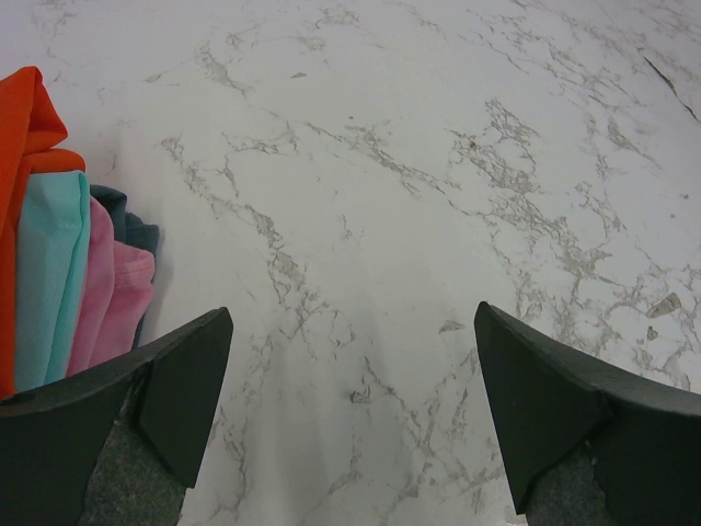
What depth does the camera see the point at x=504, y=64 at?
Estimated at 35.2 centimeters.
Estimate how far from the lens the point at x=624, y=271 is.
Roughly 25.5 centimeters.
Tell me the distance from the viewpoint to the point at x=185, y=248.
25.1 centimeters.
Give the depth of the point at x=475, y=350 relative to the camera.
I'd estimate 22.7 centimeters.
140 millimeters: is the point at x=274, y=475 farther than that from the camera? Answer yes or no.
Yes
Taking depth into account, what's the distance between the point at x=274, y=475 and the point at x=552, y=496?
13.6 centimeters or so.
